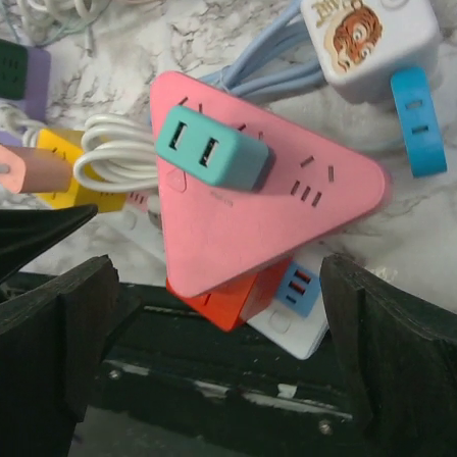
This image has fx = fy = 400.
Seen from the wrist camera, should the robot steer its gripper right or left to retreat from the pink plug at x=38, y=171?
right
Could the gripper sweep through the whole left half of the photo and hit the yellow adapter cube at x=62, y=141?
yes
